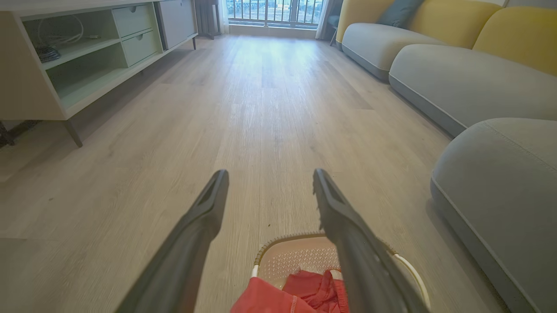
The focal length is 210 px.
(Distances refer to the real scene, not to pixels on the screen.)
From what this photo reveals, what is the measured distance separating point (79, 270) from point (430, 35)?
288.5 centimetres

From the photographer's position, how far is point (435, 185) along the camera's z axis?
0.66 meters

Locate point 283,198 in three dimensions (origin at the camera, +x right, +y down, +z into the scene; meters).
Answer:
(0.023, 0.172, 0.737)

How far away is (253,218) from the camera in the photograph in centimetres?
66.6

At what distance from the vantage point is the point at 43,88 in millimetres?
671

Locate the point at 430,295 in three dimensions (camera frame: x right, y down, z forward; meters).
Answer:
(0.382, 0.364, 0.503)

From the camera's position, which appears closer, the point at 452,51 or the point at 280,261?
the point at 280,261

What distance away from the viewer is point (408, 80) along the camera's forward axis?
4.822 feet

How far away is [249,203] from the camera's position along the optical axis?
71.0cm

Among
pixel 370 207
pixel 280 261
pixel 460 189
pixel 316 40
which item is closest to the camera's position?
pixel 280 261

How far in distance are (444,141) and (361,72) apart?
124.1cm

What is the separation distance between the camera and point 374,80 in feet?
6.23

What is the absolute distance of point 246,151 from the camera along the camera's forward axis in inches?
37.36

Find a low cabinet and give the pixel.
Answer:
(65,64)

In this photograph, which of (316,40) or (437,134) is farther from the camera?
(316,40)

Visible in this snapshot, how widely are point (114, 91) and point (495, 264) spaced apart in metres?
1.96

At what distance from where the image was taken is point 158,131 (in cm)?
103.7

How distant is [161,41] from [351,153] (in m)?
1.55
